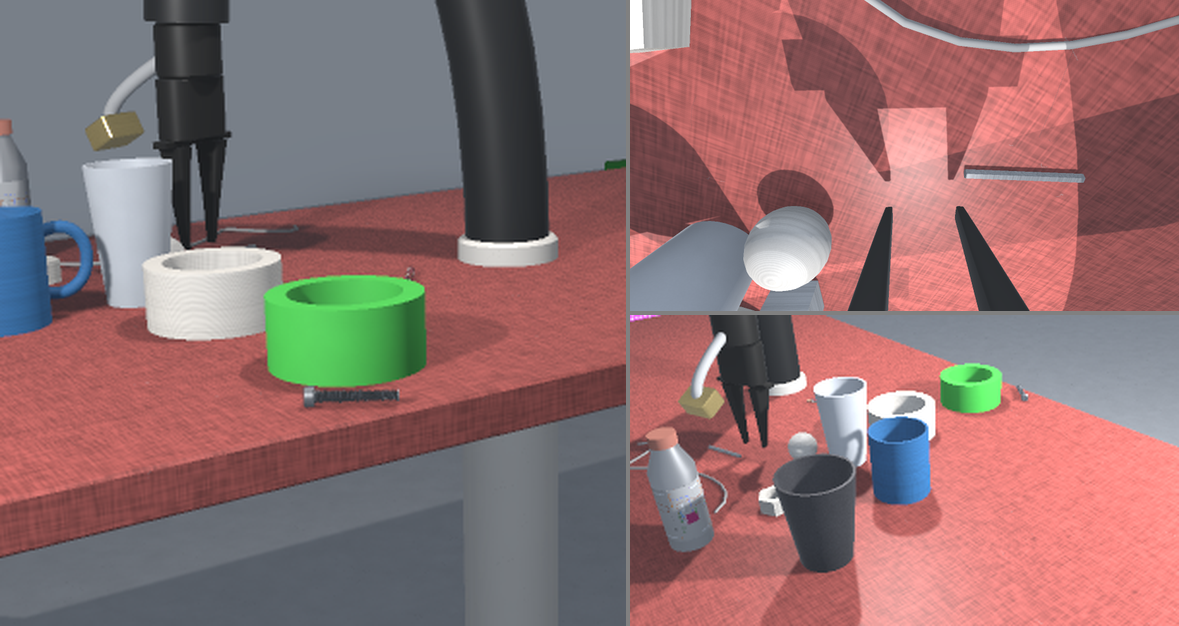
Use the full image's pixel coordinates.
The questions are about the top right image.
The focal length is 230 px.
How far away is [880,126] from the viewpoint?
11.9cm

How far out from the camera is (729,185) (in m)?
0.133

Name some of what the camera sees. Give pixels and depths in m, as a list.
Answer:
- ball (787,248): 0.107 m

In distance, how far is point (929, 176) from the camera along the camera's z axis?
0.436 ft

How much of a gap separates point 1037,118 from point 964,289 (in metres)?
0.138

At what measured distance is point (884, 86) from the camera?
0.361 ft

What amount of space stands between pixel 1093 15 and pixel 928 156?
9.5 cm

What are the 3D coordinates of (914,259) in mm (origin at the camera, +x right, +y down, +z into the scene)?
(7, 73, 163)

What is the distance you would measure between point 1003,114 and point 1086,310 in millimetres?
199

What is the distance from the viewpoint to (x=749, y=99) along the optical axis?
112 mm

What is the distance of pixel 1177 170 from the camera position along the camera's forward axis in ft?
0.441

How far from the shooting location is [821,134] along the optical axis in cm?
12.0

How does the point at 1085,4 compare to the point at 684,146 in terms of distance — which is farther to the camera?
the point at 684,146

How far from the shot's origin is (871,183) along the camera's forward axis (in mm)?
134

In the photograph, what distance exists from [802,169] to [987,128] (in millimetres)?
102

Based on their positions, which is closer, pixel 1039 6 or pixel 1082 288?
pixel 1039 6

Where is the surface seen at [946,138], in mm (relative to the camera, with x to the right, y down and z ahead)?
(22, -9, 123)

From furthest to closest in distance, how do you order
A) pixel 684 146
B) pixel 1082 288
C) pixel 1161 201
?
pixel 1082 288, pixel 1161 201, pixel 684 146
